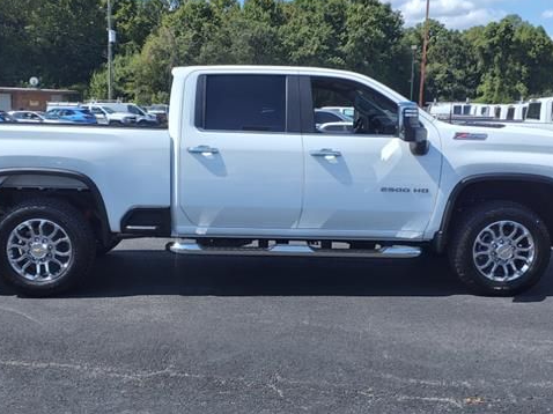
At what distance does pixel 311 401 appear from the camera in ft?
13.0

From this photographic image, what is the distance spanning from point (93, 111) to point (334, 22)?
3319 centimetres

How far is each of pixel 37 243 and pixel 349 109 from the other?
10.7ft

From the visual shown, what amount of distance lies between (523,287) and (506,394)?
2.27 meters

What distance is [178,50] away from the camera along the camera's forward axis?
59207 millimetres

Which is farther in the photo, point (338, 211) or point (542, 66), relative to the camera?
point (542, 66)

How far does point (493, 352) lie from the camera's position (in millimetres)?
4789

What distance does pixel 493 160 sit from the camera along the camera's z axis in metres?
6.00

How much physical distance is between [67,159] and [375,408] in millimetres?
3526

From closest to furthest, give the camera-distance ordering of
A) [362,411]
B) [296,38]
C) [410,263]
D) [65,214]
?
1. [362,411]
2. [65,214]
3. [410,263]
4. [296,38]

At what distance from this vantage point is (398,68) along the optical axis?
7537 cm

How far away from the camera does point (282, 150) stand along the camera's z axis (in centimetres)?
590

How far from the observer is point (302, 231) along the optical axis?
6087 mm

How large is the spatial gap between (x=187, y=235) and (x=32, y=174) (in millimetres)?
1509

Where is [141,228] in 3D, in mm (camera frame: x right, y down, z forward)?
(-1244, 197, 5997)

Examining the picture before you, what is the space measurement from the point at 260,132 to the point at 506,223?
241 centimetres

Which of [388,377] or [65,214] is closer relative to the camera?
[388,377]

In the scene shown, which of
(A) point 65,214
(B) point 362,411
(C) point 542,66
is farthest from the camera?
(C) point 542,66

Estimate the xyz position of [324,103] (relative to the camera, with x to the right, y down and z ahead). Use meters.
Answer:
(0.45, -0.98, 6.19)

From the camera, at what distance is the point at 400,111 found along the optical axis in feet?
19.1

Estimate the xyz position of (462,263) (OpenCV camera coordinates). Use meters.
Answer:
(1.71, 0.52, 6.06)

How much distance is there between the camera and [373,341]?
496 centimetres

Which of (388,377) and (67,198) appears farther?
(67,198)
